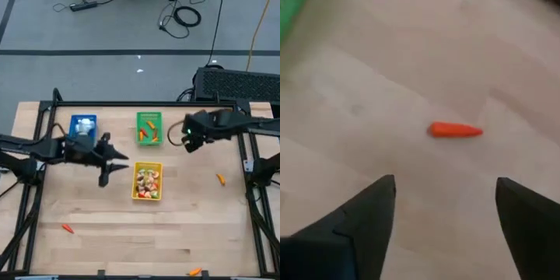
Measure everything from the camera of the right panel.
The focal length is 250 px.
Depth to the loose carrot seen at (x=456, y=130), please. 25.1 cm
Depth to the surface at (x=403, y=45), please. 25.2 cm
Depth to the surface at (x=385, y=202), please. 8.5 cm
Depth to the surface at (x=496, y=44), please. 26.8 cm
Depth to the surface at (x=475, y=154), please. 26.2 cm
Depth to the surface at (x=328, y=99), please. 24.0 cm
